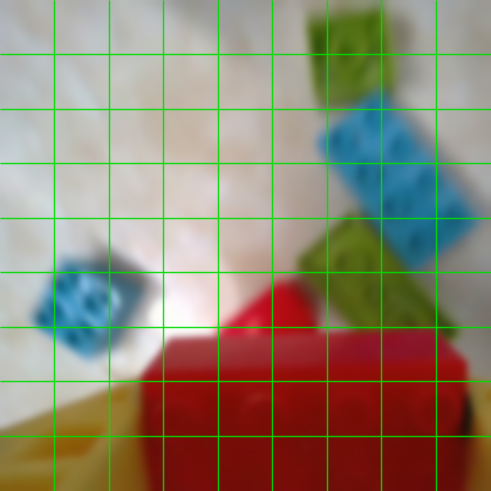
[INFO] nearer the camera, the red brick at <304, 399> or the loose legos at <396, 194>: The red brick
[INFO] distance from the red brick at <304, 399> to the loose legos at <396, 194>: 9.8 cm
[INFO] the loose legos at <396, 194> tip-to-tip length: 6.3 cm
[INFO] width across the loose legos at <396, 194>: 3.2 cm
